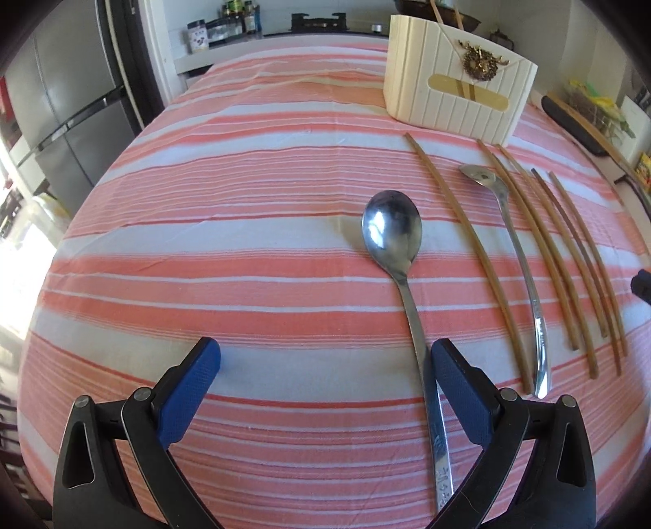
In this image, the depth of the spot at [328, 242] is roughly 0.141m.
The estimated depth of the spot at [152, 98] from the camera is 0.463m.
The depth at the spot at [297, 78] is 0.310m.
The spot at [227, 401] sits 0.095m from the camera.
The depth at the spot at [438, 395] is 0.095m.
The distance between the lens and the spot at [167, 181] is 0.180m.
distance from the spot at [328, 242] to the spot at [438, 395] is roughly 0.098m
